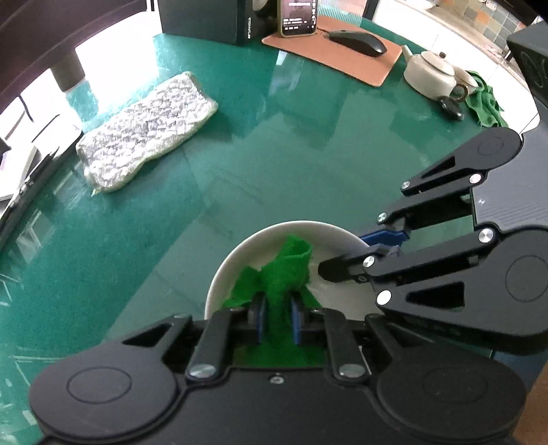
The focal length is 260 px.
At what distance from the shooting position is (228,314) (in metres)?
0.097

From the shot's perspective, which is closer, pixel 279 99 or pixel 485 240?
pixel 485 240

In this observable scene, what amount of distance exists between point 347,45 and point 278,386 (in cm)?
49.3

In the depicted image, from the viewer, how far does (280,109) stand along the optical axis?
267 millimetres

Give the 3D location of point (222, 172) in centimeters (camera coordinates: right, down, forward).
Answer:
(-5.1, -5.8, 22.6)

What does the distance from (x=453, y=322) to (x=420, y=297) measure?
0.024m

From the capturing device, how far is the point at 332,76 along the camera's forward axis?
307 millimetres

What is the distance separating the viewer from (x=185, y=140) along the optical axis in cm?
23.8

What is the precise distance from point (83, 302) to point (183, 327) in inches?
6.35

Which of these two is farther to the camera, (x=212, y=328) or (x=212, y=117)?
(x=212, y=117)

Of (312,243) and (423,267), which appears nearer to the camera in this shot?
(423,267)

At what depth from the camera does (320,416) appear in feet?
0.145

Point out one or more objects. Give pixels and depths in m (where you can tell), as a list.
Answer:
- crumpled green cloth [286, 270]: 0.138 m
- green glass table [239, 154]
- silver quilted mat [144, 126]: 0.233 m
- bowl [223, 274]: 0.134 m

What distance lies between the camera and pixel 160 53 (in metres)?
0.313

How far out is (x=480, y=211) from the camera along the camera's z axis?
0.085 m

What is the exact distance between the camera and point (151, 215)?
0.204 metres

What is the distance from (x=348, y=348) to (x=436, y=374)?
0.029m

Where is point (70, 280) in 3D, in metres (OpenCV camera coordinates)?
(-0.190, 0.041, 0.173)
